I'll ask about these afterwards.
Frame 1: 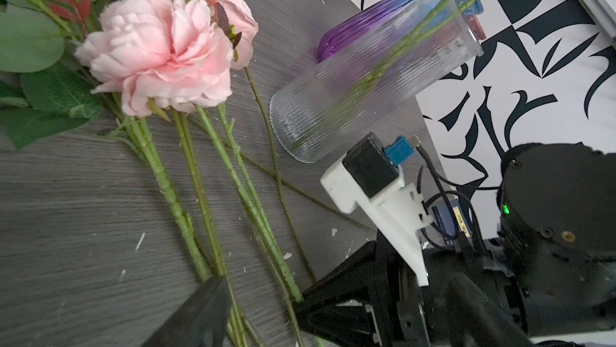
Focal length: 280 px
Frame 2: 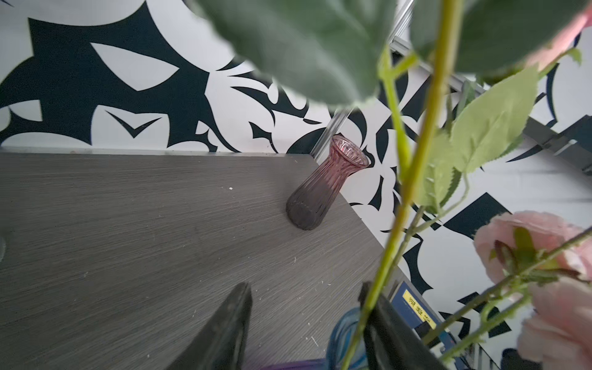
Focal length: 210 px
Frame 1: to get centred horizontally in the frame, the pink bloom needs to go right.
